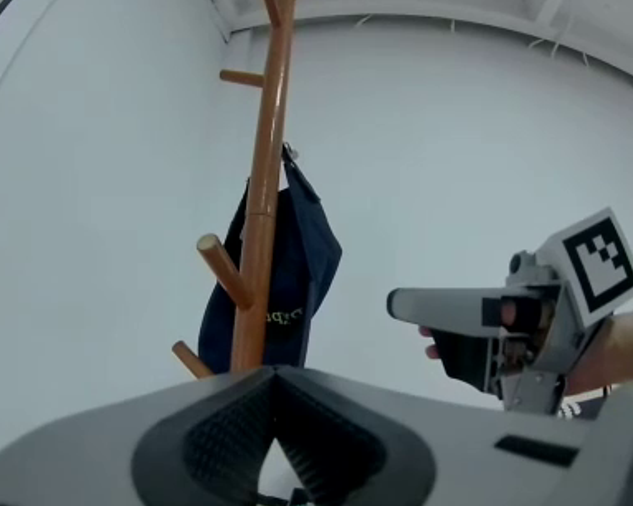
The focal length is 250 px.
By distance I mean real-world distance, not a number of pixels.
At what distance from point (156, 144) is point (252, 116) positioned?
0.548 metres

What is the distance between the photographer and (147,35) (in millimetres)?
587

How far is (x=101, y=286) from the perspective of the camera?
55.0 centimetres

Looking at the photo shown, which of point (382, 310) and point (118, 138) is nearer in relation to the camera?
point (118, 138)

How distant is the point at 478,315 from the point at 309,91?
128.1cm

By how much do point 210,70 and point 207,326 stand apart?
133.9 cm

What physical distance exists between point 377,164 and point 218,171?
72.3cm

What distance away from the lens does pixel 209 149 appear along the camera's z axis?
3.560ft

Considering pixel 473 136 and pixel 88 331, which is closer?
pixel 88 331

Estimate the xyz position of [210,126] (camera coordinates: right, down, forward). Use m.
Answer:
(-0.509, -0.639, 1.082)

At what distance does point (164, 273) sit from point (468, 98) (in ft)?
5.209

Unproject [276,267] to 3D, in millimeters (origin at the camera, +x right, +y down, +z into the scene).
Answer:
(-41, 15, 259)

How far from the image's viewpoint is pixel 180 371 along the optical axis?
91.4 centimetres

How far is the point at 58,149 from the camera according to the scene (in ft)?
1.262

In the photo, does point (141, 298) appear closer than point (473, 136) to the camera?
Yes

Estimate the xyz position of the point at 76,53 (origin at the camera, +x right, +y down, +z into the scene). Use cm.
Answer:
(-60.9, -54.6, 36.0)

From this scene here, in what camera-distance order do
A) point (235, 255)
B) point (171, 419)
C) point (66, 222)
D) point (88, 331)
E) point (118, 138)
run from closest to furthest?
1. point (171, 419)
2. point (235, 255)
3. point (66, 222)
4. point (88, 331)
5. point (118, 138)

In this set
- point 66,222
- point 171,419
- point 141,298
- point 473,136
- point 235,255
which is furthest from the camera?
point 473,136

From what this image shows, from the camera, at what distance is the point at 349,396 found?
8.3 centimetres

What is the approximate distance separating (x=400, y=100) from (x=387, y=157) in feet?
1.062

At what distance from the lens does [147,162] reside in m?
0.706

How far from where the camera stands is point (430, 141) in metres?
1.040

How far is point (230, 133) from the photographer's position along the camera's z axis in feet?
3.618
